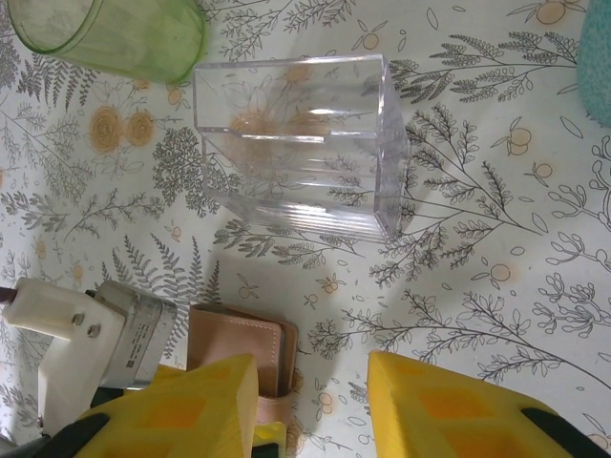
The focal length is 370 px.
Q1. At what distance from the camera does the spot at 150,258 appear?
A1. 0.296 m.

Q2. Which of these is closer to the viewer: the spot at 451,353 or the spot at 62,133?
A2. The spot at 451,353.

Q3. Check if the spot at 4,135 is closer to camera than the spot at 436,56. Write 1 for yes and 0 for no.
A3. 0

Q4. the depth at the spot at 501,280?
A4. 0.192 m.

Q5. For this image, determine the depth of the spot at 585,355.
A5. 0.178 m.

